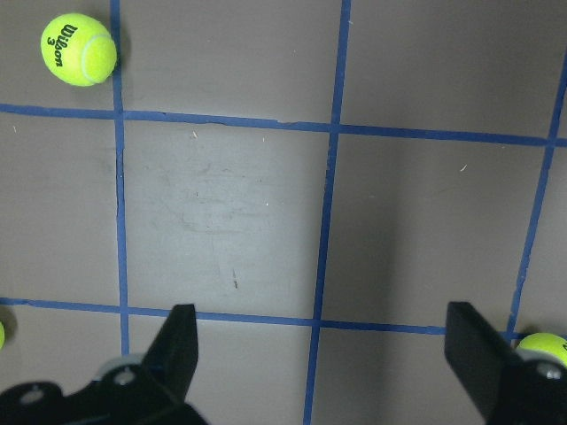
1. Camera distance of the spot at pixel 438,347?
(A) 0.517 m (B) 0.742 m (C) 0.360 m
(A)
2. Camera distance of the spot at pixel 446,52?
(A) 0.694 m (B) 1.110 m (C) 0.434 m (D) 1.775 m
(C)
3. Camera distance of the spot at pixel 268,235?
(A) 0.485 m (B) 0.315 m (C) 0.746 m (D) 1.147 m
(A)
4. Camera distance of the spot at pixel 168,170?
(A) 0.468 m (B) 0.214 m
(A)
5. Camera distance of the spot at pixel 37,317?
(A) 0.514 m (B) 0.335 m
(A)
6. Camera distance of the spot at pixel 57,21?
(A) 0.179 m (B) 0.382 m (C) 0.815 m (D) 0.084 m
(B)
